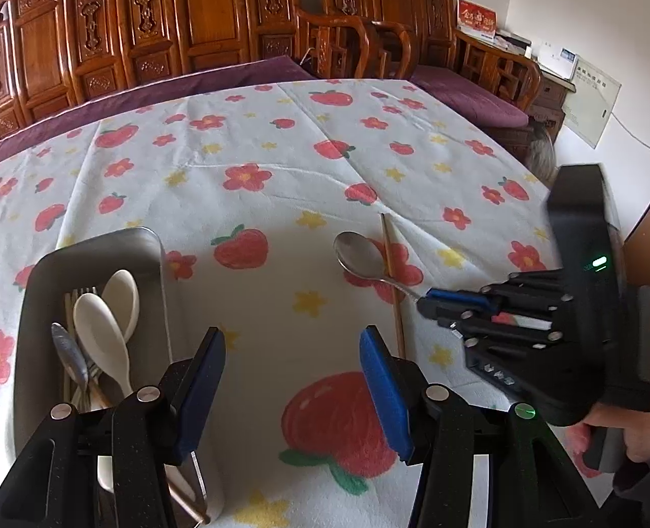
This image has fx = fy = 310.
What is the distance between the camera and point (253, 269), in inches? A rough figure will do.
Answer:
10 in
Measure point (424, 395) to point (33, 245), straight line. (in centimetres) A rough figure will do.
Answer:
40 cm
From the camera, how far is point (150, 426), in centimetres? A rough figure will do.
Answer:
6 cm
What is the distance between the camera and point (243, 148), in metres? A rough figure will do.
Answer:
0.37 m
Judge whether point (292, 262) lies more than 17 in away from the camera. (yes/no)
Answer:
no
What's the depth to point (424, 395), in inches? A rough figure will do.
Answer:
3 in
